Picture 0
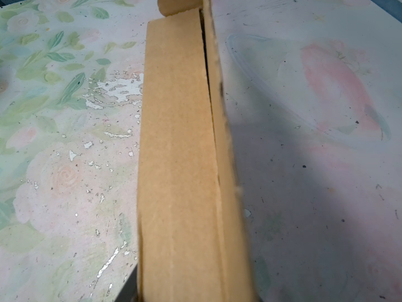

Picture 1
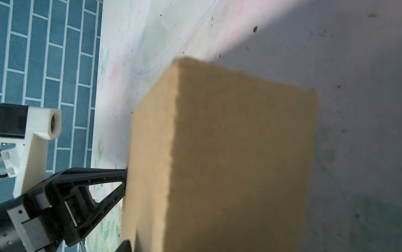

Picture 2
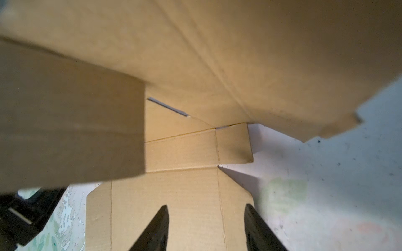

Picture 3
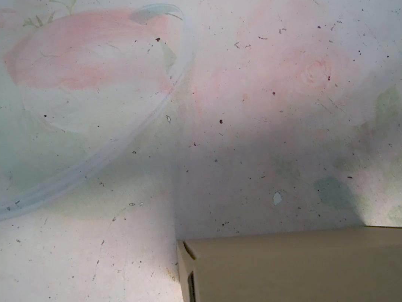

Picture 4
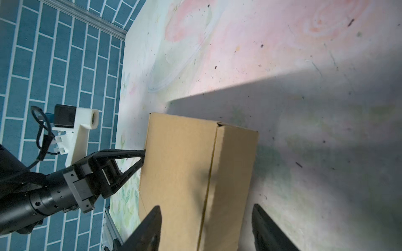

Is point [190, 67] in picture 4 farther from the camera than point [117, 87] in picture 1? no
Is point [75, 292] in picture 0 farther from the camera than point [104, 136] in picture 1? no
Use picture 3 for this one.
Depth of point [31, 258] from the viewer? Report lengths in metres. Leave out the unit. 0.222
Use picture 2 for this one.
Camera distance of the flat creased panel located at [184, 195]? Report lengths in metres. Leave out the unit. 0.173
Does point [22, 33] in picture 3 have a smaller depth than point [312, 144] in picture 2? no
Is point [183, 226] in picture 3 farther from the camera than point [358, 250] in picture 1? yes
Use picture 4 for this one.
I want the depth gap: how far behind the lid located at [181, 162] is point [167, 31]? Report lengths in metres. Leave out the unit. 0.193
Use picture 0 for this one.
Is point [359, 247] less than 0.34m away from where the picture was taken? yes
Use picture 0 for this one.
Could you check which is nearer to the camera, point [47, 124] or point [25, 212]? point [25, 212]
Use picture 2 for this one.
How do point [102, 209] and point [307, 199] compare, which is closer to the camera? point [307, 199]
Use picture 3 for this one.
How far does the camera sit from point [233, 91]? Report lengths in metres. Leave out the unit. 0.282
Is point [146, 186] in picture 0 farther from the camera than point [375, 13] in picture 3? no
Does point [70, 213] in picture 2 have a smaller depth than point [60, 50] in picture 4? yes
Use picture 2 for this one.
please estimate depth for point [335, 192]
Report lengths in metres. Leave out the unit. 0.112
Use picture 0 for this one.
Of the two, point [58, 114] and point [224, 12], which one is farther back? point [224, 12]
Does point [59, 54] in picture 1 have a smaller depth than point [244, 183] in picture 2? no
